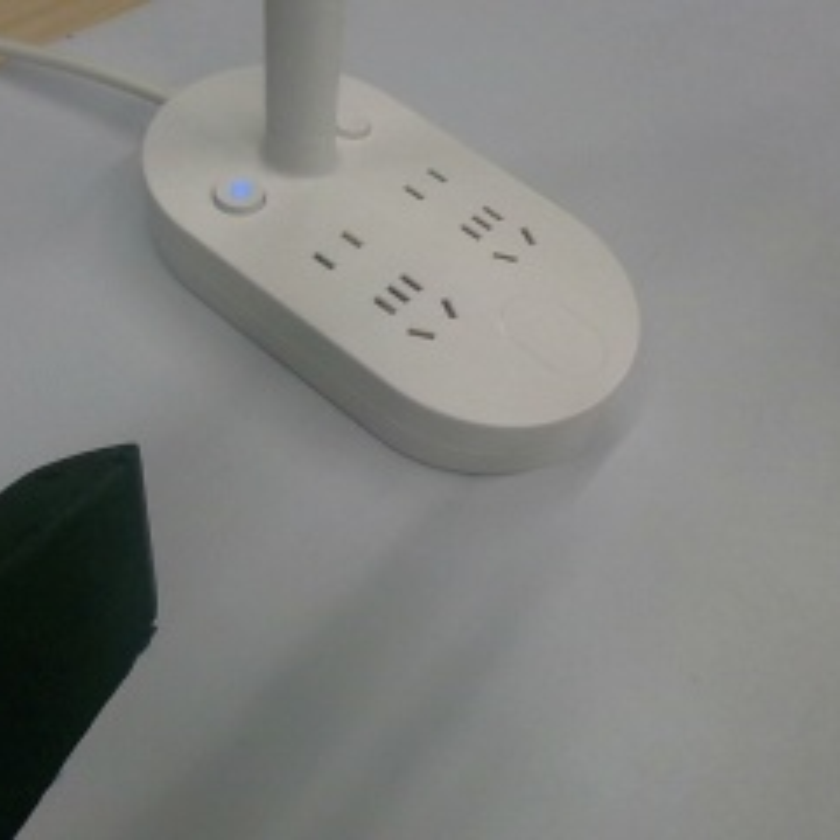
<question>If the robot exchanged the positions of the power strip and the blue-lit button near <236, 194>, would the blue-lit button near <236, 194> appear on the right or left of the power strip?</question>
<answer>right</answer>
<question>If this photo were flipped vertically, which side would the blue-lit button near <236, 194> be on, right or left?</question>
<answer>left</answer>
